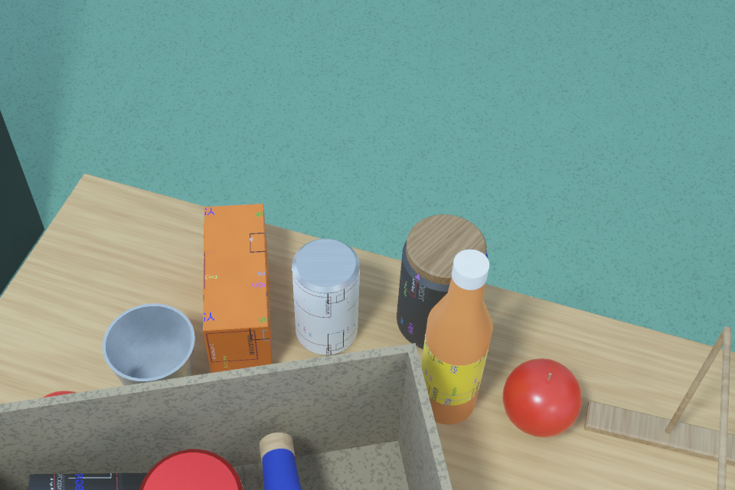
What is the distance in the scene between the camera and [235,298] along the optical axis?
0.969 meters

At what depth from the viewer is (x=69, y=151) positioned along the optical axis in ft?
7.538

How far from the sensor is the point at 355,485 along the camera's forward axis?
94.4 cm

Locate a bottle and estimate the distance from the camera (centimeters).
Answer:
(458, 341), 87.4 centimeters

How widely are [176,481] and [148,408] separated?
0.076 metres

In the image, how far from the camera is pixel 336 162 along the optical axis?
230.0 centimetres

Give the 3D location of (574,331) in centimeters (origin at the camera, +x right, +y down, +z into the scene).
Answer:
(22.3, 9.3, 106.2)

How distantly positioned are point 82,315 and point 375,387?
363 millimetres

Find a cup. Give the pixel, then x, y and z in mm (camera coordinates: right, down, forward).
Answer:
(149, 344), at (-222, 102, 1007)

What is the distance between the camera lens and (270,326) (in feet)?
3.449

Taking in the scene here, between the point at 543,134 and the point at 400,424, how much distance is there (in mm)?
1549

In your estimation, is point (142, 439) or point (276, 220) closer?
point (142, 439)

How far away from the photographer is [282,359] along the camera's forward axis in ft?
3.382

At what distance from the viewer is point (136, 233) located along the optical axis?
112.7 centimetres

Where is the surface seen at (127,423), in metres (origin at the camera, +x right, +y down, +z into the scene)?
(-0.207, 0.154, 0.849)

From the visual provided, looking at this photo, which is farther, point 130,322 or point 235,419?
point 130,322

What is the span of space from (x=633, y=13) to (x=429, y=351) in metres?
2.006

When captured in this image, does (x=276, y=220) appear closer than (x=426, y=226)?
No

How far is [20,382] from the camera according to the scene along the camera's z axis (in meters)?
1.006
